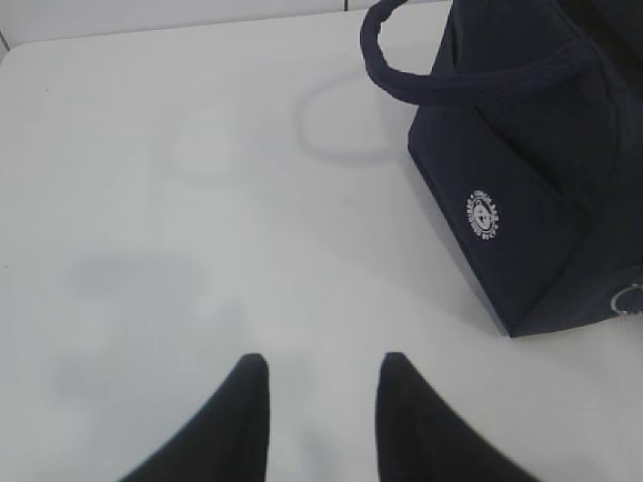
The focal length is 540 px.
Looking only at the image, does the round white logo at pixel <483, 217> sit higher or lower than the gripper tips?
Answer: Higher.
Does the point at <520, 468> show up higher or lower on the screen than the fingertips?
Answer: Lower.
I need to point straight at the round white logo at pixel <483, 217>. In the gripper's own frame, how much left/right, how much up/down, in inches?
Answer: Right 4.8 inches; down 1.9 inches.
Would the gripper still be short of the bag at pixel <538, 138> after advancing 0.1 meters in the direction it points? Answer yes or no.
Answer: Yes.
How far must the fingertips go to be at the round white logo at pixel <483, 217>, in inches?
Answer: 12.2 inches.
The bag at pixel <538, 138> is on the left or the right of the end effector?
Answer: Right.
